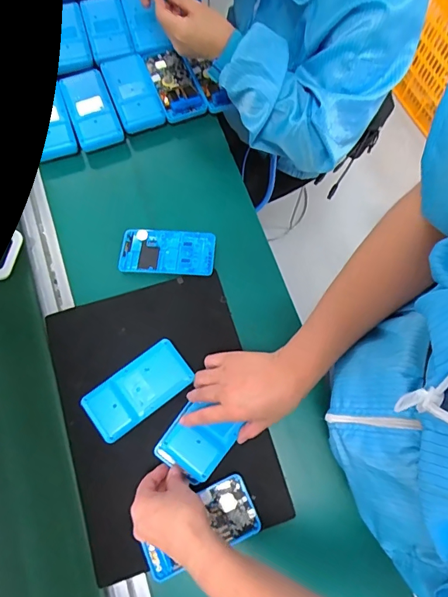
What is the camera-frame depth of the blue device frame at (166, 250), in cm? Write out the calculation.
Edges: (120, 250), (214, 255)
True span parallel to the image plane ≈ 13.9 cm
Apparent span = √((214 − 120)² + (255 − 250)²) = 94 px
Focal length ≈ 420 px
Depth = focal length × true span ÷ apparent span = 420 × 13.9 ÷ 94 = 62.1 cm
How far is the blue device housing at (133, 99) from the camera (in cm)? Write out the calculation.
Edges: (119, 58), (147, 130)
True span parallel to the image plane ≈ 12.8 cm
Apparent span = √((147 − 119)² + (130 − 58)²) = 77 px
Depth = focal length × true span ÷ apparent span = 420 × 12.8 ÷ 77 = 69.8 cm
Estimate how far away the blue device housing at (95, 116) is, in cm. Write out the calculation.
Edges: (78, 74), (104, 148)
True span parallel to the image plane ≈ 12.6 cm
Apparent span = √((104 − 78)² + (148 − 74)²) = 78 px
Depth = focal length × true span ÷ apparent span = 420 × 12.6 ÷ 78 = 67.8 cm
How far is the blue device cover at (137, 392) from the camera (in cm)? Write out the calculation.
Edges: (92, 423), (182, 358)
True span parallel to the image plane ≈ 14.8 cm
Apparent span = √((182 − 92)² + (423 − 358)²) = 111 px
Depth = focal length × true span ÷ apparent span = 420 × 14.8 ÷ 111 = 56.0 cm
